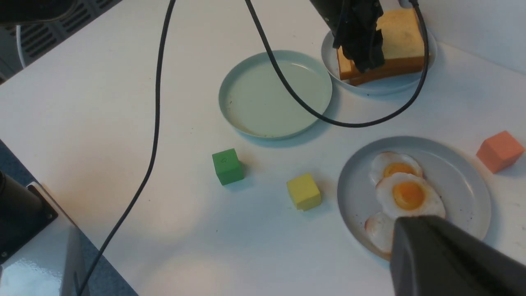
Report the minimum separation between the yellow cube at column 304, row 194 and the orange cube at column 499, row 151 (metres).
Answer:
roughly 0.219 metres
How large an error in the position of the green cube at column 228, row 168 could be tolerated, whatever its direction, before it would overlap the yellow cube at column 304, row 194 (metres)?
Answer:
roughly 0.072 metres
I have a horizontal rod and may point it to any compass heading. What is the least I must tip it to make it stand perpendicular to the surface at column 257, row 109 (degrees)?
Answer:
roughly 89 degrees
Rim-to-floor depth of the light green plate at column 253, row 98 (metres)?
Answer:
roughly 0.013 metres
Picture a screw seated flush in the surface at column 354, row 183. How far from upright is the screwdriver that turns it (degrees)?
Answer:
roughly 3 degrees
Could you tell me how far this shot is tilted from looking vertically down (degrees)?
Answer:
roughly 34 degrees
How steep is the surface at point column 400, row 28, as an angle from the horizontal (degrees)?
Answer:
roughly 5 degrees
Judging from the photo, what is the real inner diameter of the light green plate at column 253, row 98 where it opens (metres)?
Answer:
roughly 0.169 metres
